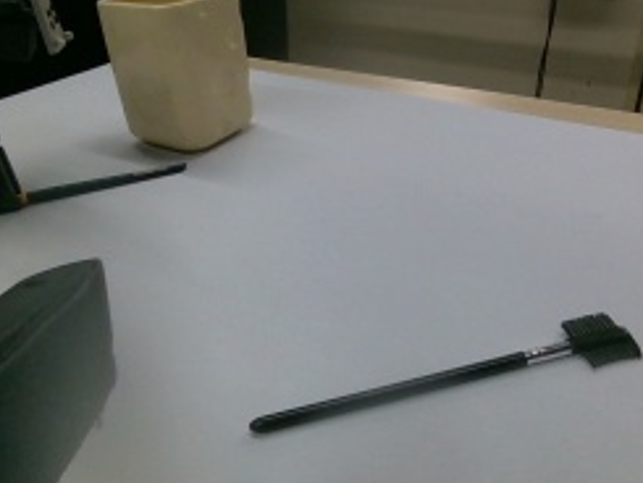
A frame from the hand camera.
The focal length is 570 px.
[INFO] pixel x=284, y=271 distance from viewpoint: 0.305 m
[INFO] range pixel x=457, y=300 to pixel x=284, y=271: 0.092 m
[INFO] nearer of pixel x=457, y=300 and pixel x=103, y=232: Pixel x=457, y=300
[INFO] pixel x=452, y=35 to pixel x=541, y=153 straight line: 1.275 m
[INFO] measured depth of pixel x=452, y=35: 1.556 m
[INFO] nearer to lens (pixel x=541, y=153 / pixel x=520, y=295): Pixel x=520, y=295
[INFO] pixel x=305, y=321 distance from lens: 0.270 m
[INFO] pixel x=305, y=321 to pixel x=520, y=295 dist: 0.105 m
